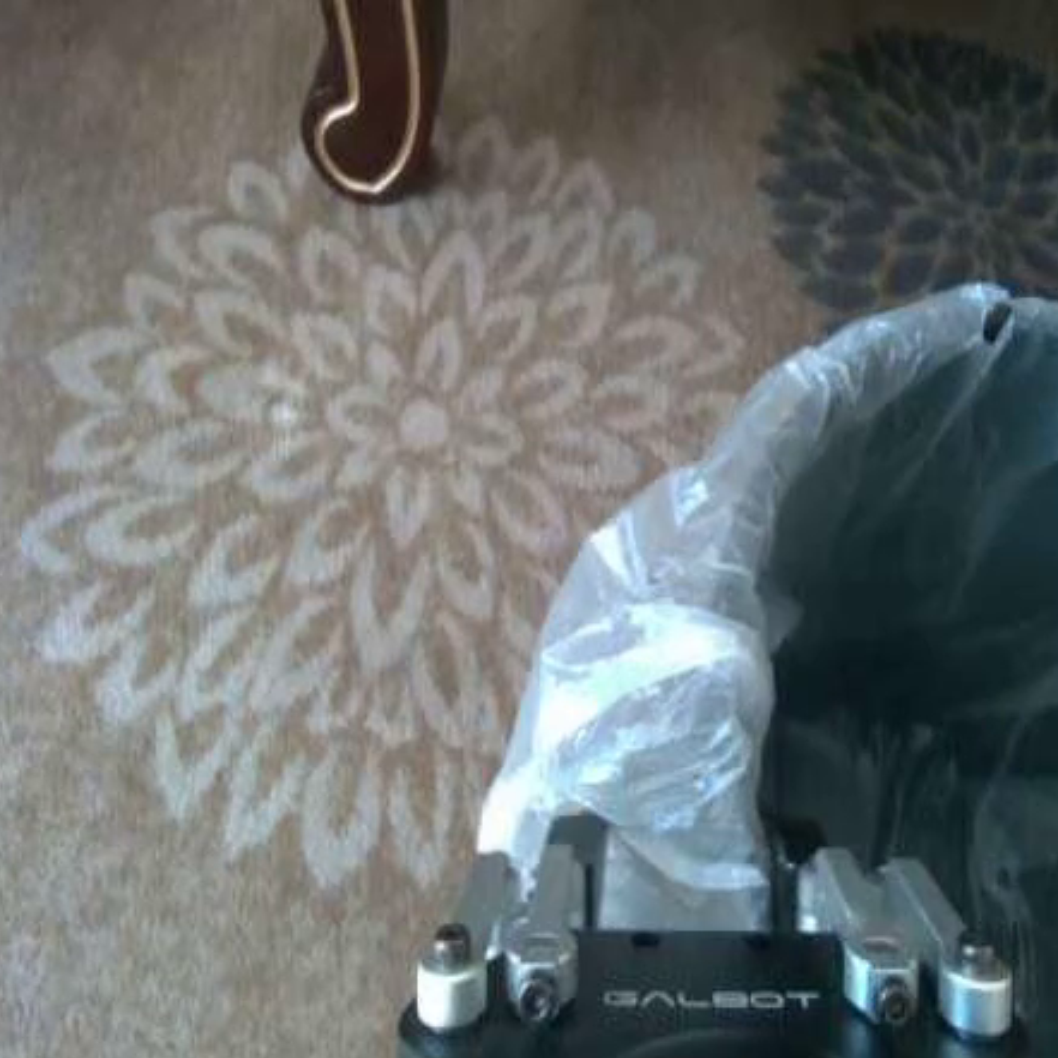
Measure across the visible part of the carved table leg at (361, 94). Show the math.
True span: about 9.3 cm
Opposite edges: (312, 87), (437, 106)
Span in the image = sqrt((437 - 312)^2 + (106 - 87)^2) = 126 px
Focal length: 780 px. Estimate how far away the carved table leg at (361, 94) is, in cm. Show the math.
Distance from the camera = focal length * true span / span in the image = 780 * 9.3 / 126 = 57.6 cm
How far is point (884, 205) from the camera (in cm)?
69.3
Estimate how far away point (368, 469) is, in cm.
52.9
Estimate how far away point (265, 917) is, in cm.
41.9
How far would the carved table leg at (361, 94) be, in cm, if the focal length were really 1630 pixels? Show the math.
Distance from the camera = focal length * true span / span in the image = 1630 * 9.3 / 126 = 120.3 cm
